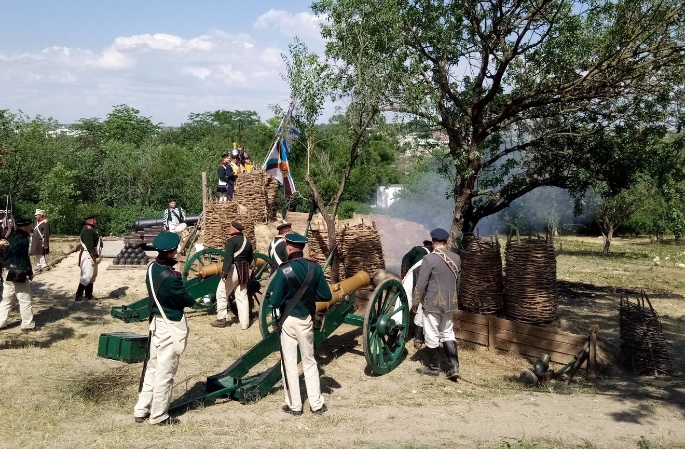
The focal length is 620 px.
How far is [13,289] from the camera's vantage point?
8449 mm

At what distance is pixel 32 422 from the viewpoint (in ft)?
17.2

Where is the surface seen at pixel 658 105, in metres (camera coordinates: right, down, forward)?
(5.35, -2.01, 10.76)

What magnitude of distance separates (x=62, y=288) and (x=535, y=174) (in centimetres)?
970

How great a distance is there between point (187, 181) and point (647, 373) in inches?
949

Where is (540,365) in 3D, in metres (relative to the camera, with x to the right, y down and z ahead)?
(2.32, 1.66, 7.33)

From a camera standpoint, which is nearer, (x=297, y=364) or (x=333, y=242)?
(x=297, y=364)

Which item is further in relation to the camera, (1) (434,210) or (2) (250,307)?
(1) (434,210)

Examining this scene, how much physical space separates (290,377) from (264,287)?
4.63 metres

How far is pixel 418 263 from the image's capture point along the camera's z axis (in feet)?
27.6

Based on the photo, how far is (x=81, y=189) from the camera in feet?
107

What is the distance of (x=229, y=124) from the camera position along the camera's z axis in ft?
211

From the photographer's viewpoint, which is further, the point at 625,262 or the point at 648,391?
the point at 625,262

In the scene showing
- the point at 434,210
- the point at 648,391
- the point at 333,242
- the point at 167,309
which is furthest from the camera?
the point at 434,210

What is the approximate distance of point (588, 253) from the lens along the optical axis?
24.8 m

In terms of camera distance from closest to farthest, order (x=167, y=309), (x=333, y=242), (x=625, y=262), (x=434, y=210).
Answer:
(x=167, y=309) → (x=333, y=242) → (x=625, y=262) → (x=434, y=210)

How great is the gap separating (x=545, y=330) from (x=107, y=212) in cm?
2412

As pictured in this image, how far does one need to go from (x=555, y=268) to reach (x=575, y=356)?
122 cm

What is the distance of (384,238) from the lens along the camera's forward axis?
16648 millimetres

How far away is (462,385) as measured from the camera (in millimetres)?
7280

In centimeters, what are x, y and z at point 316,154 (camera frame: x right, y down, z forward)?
(-49, -127, 1129)

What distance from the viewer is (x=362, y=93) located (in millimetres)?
10534

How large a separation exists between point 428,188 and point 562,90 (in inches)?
893
